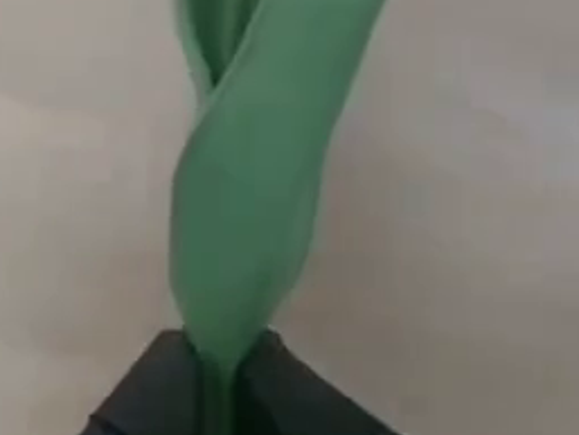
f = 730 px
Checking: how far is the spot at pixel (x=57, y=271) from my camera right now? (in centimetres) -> The spot at pixel (x=57, y=271) sits about 13.3 cm away.
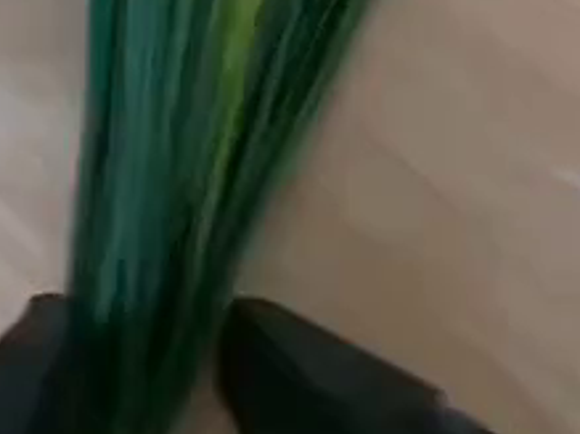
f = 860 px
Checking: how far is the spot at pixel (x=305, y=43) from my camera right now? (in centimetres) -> The spot at pixel (x=305, y=43) sits about 9.4 cm away.
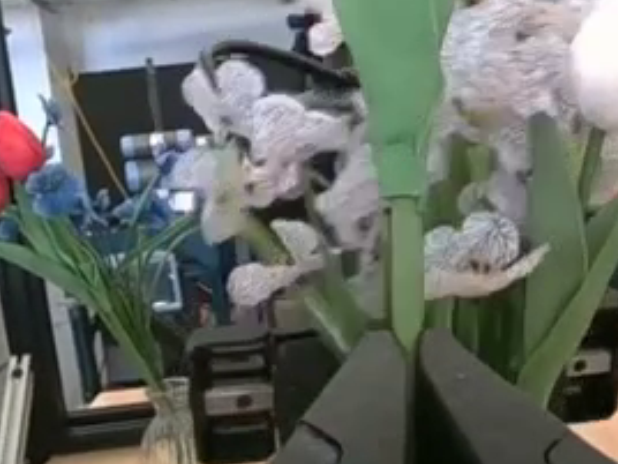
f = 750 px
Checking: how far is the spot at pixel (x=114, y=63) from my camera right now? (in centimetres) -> The spot at pixel (x=114, y=63) sits about 470.9 cm away.
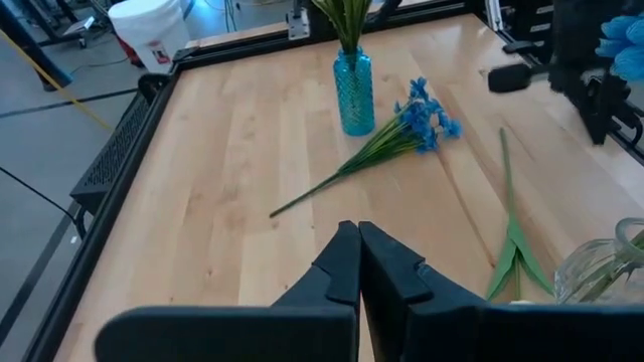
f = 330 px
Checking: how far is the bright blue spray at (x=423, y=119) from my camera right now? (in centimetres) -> The bright blue spray at (x=423, y=119) sits about 49.3 cm away.
